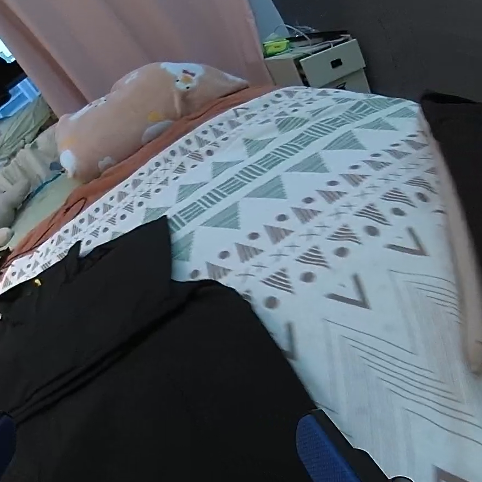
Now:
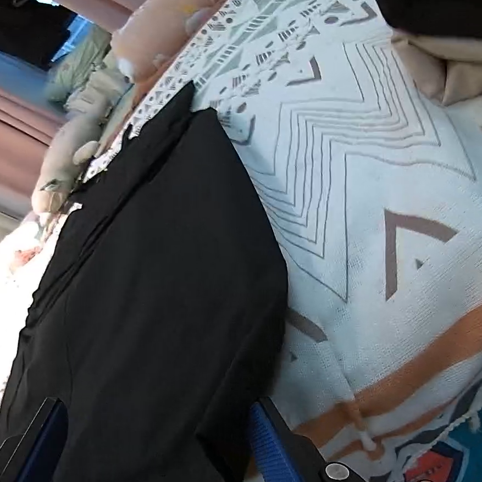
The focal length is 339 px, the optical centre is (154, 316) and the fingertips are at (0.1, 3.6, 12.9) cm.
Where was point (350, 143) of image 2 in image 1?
[406, 398]
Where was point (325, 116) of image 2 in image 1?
[380, 358]
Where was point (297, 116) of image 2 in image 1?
[349, 347]
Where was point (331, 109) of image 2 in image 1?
[385, 352]
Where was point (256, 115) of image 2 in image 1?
[295, 323]
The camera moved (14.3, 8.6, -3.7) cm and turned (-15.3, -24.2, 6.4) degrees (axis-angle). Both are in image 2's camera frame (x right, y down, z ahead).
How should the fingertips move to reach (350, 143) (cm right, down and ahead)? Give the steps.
Same point in image 1: (406, 398)
Lens distortion: too large to triangulate
Depth by eye ≈ 13.9 cm
Right of the camera ≈ 10.3 cm
Down from the camera ≈ -9.1 cm
Offset = (right, down, depth) − fingertips = (10.3, -9.1, 13.9) − (0.1, 3.6, 12.9) = (10.2, -12.7, 1.0) cm
Between the fingers? no
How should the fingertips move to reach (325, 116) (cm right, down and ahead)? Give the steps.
Same point in image 1: (380, 358)
Lens distortion: too large to triangulate
Depth by eye ≈ 16.4 cm
Right of the camera ≈ 10.7 cm
Down from the camera ≈ -12.4 cm
Offset = (right, down, depth) − fingertips = (10.7, -12.4, 16.4) − (0.1, 3.6, 12.9) = (10.6, -16.0, 3.5) cm
Between the fingers? no
